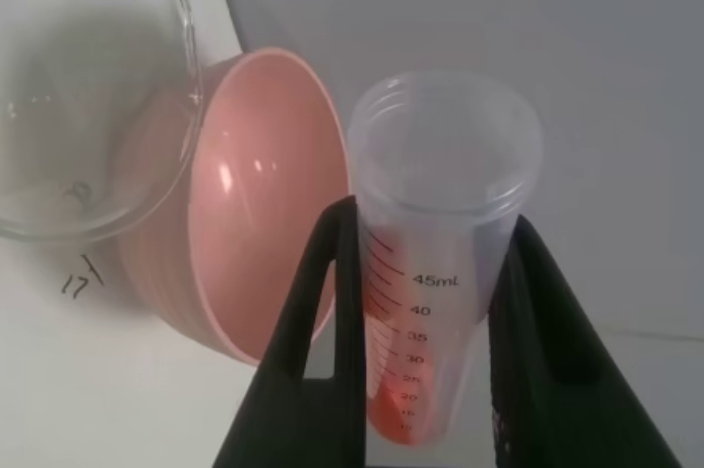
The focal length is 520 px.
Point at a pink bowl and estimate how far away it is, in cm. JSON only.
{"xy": [211, 253], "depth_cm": 28.2}
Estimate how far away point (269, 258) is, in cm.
30.4
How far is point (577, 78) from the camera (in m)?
0.284
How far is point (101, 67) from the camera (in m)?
0.227
